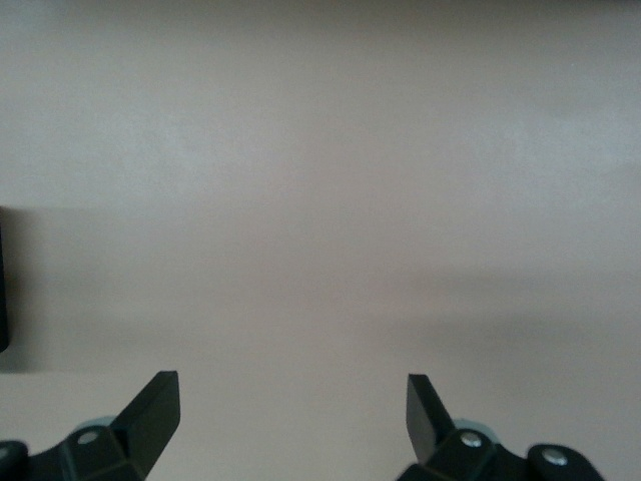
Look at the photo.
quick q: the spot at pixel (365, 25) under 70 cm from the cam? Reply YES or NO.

YES

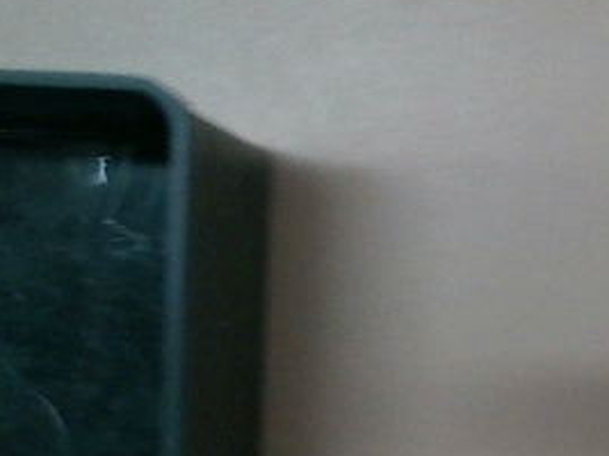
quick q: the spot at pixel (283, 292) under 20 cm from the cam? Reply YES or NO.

NO

